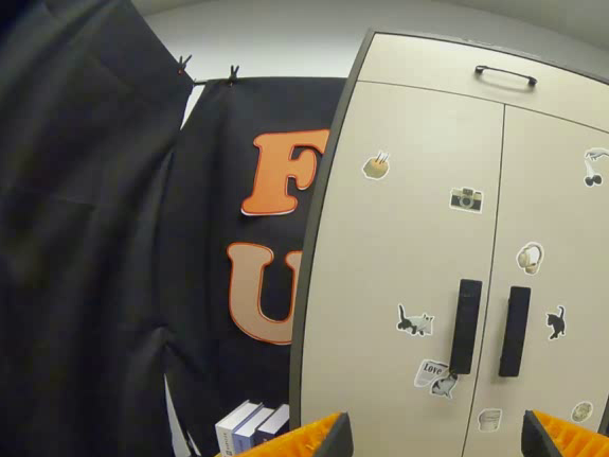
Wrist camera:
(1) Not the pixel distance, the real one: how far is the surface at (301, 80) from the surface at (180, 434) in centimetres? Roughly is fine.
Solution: My estimate is 150 cm.
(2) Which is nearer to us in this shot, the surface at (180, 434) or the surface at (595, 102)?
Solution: The surface at (595, 102) is the nearer one.
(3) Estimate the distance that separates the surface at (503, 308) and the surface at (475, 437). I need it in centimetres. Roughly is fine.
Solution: Approximately 24 cm.
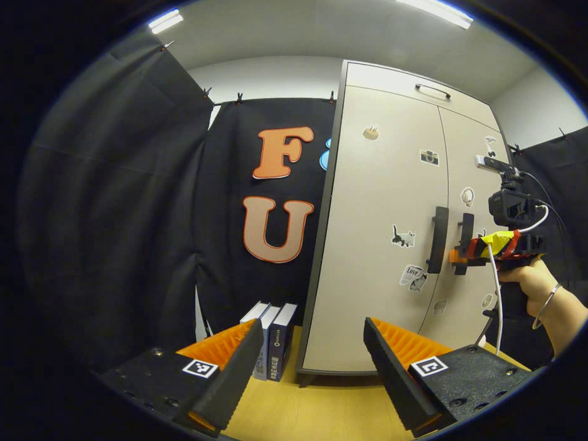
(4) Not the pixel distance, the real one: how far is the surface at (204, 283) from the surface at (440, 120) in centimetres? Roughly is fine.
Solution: My estimate is 122 cm.
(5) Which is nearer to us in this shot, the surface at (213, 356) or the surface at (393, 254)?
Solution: The surface at (213, 356) is the nearer one.
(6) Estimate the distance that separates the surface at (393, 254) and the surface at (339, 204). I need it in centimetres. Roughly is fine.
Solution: Approximately 16 cm.
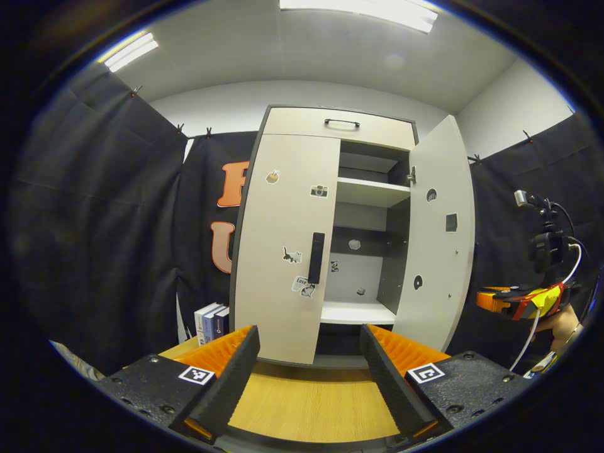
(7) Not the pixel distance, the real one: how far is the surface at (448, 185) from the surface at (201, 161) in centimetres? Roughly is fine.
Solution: My estimate is 133 cm.
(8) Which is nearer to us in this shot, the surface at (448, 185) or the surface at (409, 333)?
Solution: The surface at (448, 185) is the nearer one.
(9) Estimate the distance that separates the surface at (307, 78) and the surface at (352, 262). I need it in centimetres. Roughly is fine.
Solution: Approximately 222 cm.
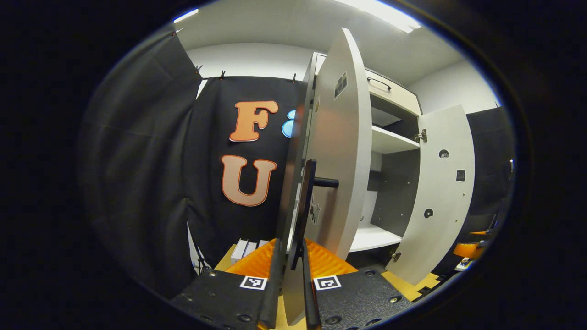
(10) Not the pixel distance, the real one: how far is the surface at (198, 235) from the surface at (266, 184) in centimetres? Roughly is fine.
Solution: My estimate is 30 cm.
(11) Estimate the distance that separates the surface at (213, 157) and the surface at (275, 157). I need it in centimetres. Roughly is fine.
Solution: Approximately 17 cm.
